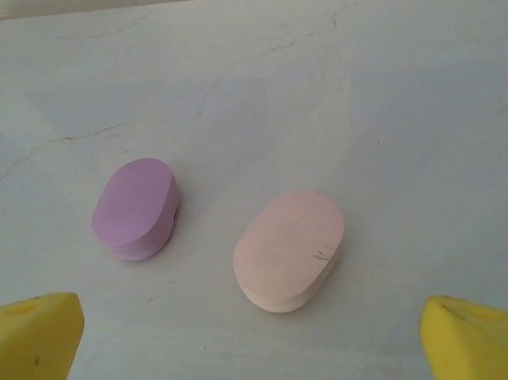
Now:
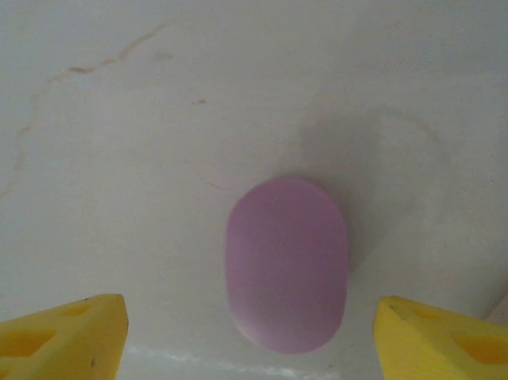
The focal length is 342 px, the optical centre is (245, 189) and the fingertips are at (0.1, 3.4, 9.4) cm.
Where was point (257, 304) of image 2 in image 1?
[105, 213]
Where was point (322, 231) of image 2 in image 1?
[156, 177]
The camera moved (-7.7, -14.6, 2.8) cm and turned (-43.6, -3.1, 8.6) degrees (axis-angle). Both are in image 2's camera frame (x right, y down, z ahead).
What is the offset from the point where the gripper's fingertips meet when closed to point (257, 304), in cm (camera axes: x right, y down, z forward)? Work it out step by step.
In image 1: (105, 213)
Lens distortion: small
With the camera's turn undone = (105, 213) rotated by (43.6, 3.1, -8.6) degrees = (77, -60)
Shift in y = -60 - 304 = -364 px
Pixels from centre = -60 - 189 = -249 px
Depth = (focal length × move down - pixels from centre × move ahead) / shift = (342 × (-14.6) - (-249) × 2.8) / (-364) = (-4993.2 - (-697.2)) / (-364) = -4296 / (-364) = 11.8 cm
Right of the camera = (x - centre x) × depth / focal length = (257 - 245) × 11.8 / 342 = 0.4 cm
Down from the camera = (y - centre y) × depth / focal length = (304 - 189) × 11.8 / 342 = 4.0 cm
From the fingertips = (right, down, depth) - fingertips = (0.4, 4.0, 11.8) - (0.1, 3.4, 9.4) = (0.3, 0.6, 2.4) cm
Is that point where the fingertips would close? no
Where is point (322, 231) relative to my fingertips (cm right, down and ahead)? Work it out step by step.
In image 1: (156, 177)
Lens distortion: small
With the camera's turn undone = (156, 177) rotated by (43.6, 3.1, -8.6) degrees = (119, -134)
Shift in y = -134 - 231 = -365 px
Pixels from centre = -134 - 189 = -323 px
Depth = (focal length × move down - pixels from centre × move ahead) / shift = (342 × (-14.6) - (-323) × 2.8) / (-365) = (-4993.2 - (-904.4)) / (-365) = -4088.8 / (-365) = 11.2 cm
Right of the camera = (x - centre x) × depth / focal length = (322 - 245) × 11.2 / 342 = 2.5 cm
Down from the camera = (y - centre y) × depth / focal length = (231 - 189) × 11.2 / 342 = 1.4 cm
From the fingertips = (right, down, depth) - fingertips = (2.5, 1.4, 11.2) - (0.1, 3.4, 9.4) = (2.4, -2.0, 1.8) cm
Is that point where the fingertips would close? no
